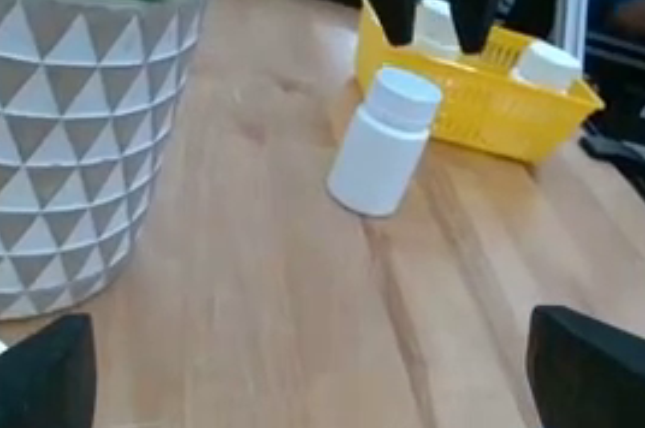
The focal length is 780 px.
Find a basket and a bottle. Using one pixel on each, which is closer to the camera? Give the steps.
Basket: at (509, 119), depth ≈ 50.6 cm
Bottle: at (386, 131), depth ≈ 39.1 cm
Depths: 39.1 < 50.6
Closer: bottle
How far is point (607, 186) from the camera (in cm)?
53.5
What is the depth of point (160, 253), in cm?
33.3
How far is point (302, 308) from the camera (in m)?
0.327
